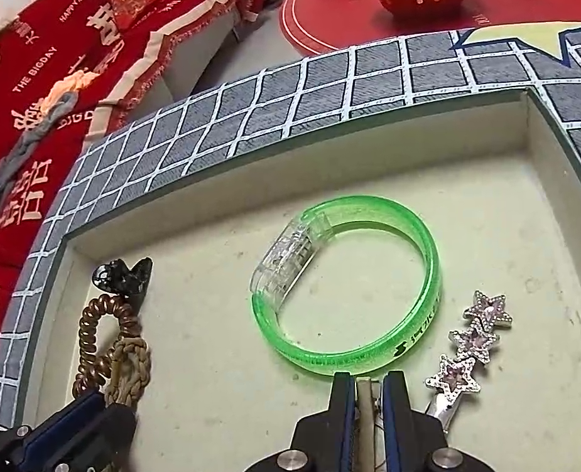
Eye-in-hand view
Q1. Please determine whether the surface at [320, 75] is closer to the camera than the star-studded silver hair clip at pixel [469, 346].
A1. No

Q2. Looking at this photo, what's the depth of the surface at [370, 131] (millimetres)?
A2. About 163 mm.

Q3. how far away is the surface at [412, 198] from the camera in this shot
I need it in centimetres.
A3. Estimated at 16.6 cm.

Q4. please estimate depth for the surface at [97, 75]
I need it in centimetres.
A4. Its depth is about 118.2 cm.

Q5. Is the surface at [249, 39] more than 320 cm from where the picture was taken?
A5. No

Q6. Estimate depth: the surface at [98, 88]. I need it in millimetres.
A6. Somewhere near 1073 mm.

